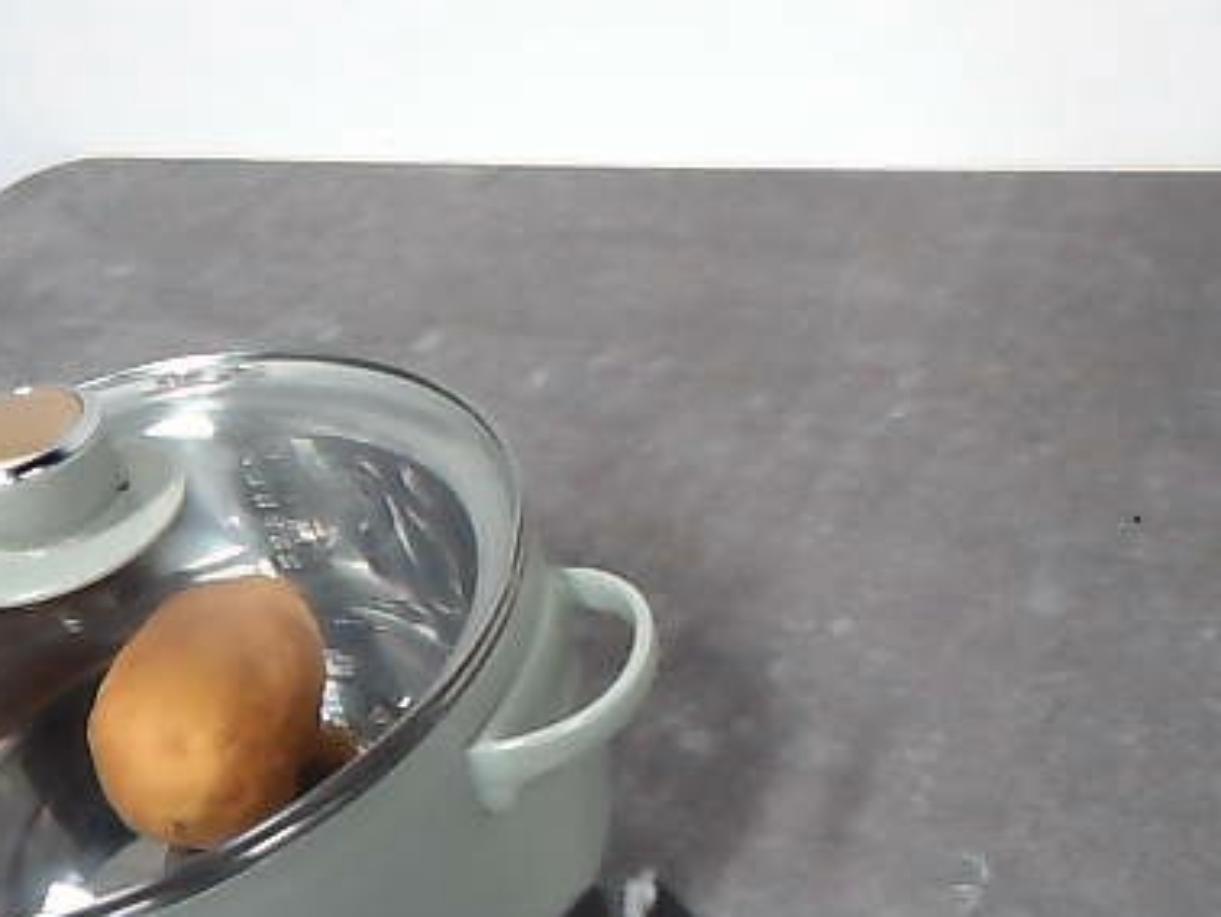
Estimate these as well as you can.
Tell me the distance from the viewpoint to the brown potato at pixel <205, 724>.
416 millimeters
